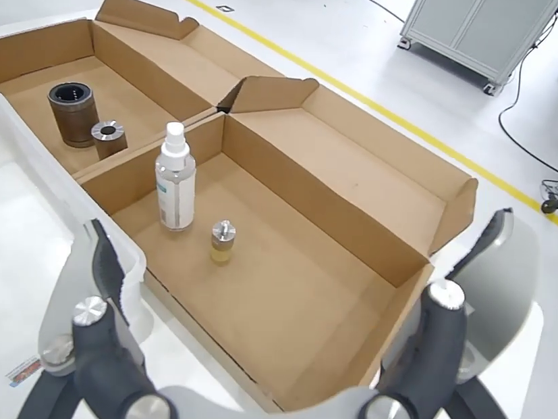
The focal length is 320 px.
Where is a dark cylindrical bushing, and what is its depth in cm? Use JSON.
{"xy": [73, 104], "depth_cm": 38.8}
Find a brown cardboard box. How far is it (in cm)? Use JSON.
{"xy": [339, 208], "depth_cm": 39.4}
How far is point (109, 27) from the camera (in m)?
0.537
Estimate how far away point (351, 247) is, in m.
0.410
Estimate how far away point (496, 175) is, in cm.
161.5
